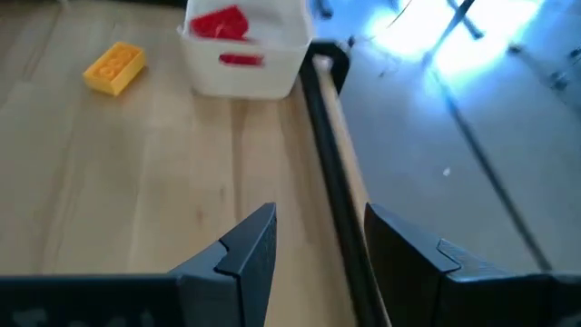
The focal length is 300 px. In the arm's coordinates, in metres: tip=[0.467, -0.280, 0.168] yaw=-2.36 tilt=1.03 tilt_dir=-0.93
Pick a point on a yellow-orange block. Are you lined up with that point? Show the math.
Yellow-orange block: at (110, 74)
Where the gripper would land, going straight down: (262, 310)
Error right in the picture: about -0.188 m
Error up in the picture: about 0.223 m
Picture right, in the arm's axes = (cos(yaw), sin(yaw)) = (cos(-2.36), sin(-2.36)) = (-0.710, -0.704)
Picture up, in the arm's axes = (-sin(yaw), cos(yaw)) = (0.704, -0.710)
Move = error right * picture right + error up * picture up = -0.188 * (-0.710, -0.704) + 0.223 * (0.704, -0.710) = (0.290, -0.026) m
Target = tip + move = (0.467, -0.280) + (0.290, -0.026) = (0.757, -0.306) m
Distance to move = sqrt(0.290^2 + (-0.026)^2) = 0.291 m
Lined up (within 0.02 m)? 0.291 >= 0.02, so no
